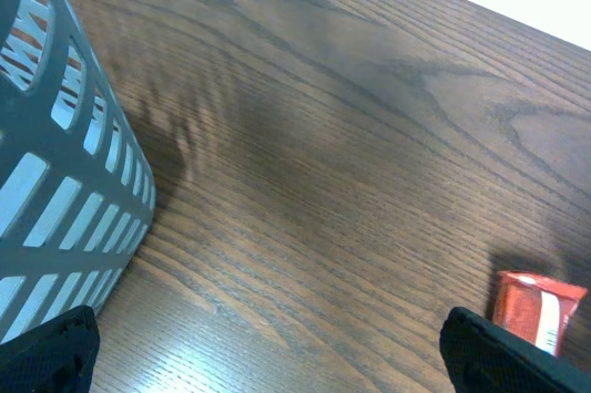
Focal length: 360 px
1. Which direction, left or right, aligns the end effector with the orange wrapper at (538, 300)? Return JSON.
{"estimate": "right"}
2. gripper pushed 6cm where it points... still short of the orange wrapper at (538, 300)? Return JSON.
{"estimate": true}
